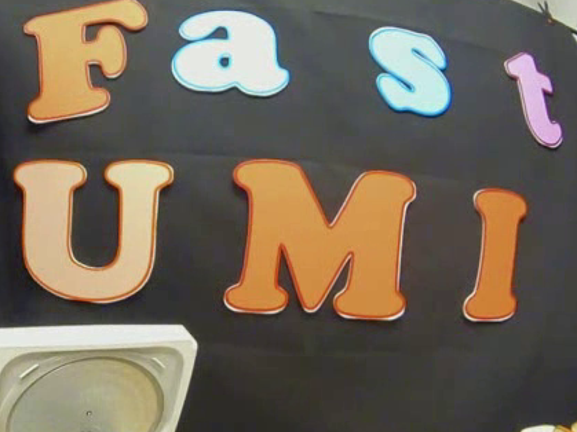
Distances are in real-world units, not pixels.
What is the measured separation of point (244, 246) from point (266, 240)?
4.5 centimetres

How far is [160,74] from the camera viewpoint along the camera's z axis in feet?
2.827

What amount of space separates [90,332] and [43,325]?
0.502m

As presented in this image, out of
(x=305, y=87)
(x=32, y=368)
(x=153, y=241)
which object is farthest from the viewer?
(x=305, y=87)

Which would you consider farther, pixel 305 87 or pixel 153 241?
pixel 305 87

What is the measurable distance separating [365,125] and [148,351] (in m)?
0.700

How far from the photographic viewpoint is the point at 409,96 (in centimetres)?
96.1

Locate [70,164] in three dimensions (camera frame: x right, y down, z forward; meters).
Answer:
(-0.430, -0.127, 0.807)

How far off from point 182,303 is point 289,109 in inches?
19.33

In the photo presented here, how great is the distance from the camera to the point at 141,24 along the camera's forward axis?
2.862 ft

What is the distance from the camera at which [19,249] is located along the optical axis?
2.598 feet

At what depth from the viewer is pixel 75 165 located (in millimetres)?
807

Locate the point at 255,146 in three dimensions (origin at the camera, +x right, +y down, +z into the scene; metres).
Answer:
(-0.059, -0.154, 0.869)

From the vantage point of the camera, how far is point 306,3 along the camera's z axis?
37.40 inches

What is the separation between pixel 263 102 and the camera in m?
0.889

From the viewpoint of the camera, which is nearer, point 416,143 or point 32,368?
point 32,368

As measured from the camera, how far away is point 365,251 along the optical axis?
880mm

